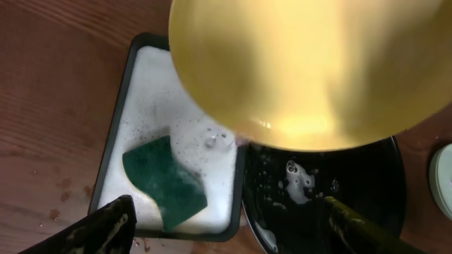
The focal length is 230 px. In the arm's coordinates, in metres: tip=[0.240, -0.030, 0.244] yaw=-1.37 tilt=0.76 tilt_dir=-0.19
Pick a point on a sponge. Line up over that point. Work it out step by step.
Sponge: pixel (166, 184)
Spot straight below the gripper: (168, 188)
Error right in the image ≈ -0.003 m
Error up in the image ≈ 0.006 m
Image right, in the arm's axes = (cos(yaw), sin(yaw)) = (cos(-1.37), sin(-1.37)) = (0.199, -0.980)
Image up, in the arm's axes = (-sin(yaw), cos(yaw)) = (0.980, 0.199)
Move = error right × image right + error up × image up = -0.003 × (0.199, -0.980) + 0.006 × (0.980, 0.199) = (0.005, 0.004) m
Target = tip + move = (0.240, -0.030) + (0.005, 0.004) = (0.245, -0.026) m
Length of the move = √(0.005² + 0.004²) = 0.006 m
Lined up before the move (within 0.02 m)? 0.006 < 0.02, so yes
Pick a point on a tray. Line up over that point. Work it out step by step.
Tray: pixel (114, 134)
Spot straight below the gripper: (168, 188)
Error right in the image ≈ -0.074 m
Error up in the image ≈ 0.070 m
Image right, in the arm's axes = (cos(yaw), sin(yaw)) = (cos(-1.37), sin(-1.37)) = (0.199, -0.980)
Image up, in the arm's axes = (-sin(yaw), cos(yaw)) = (0.980, 0.199)
Move = error right × image right + error up × image up = -0.074 × (0.199, -0.980) + 0.070 × (0.980, 0.199) = (0.054, 0.086) m
Target = tip + move = (0.240, -0.030) + (0.054, 0.086) = (0.294, 0.056) m
Length of the move = √(0.054² + 0.086²) = 0.102 m
Lined up before the move (within 0.02 m)? 0.102 ≥ 0.02, so no
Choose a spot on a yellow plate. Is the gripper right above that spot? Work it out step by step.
Yellow plate: pixel (311, 64)
Spot straight below the gripper: (168, 188)
Error right in the image ≈ 0.078 m
Error up in the image ≈ 0.095 m
Image right, in the arm's axes = (cos(yaw), sin(yaw)) = (cos(-1.37), sin(-1.37)) = (0.199, -0.980)
Image up, in the arm's axes = (-sin(yaw), cos(yaw)) = (0.980, 0.199)
Move = error right × image right + error up × image up = 0.078 × (0.199, -0.980) + 0.095 × (0.980, 0.199) = (0.109, -0.058) m
Target = tip + move = (0.240, -0.030) + (0.109, -0.058) = (0.349, -0.088) m
Length of the move = √(0.109² + (-0.058)²) = 0.123 m
Lined up (within 0.02 m)? 0.123 ≥ 0.02, so no
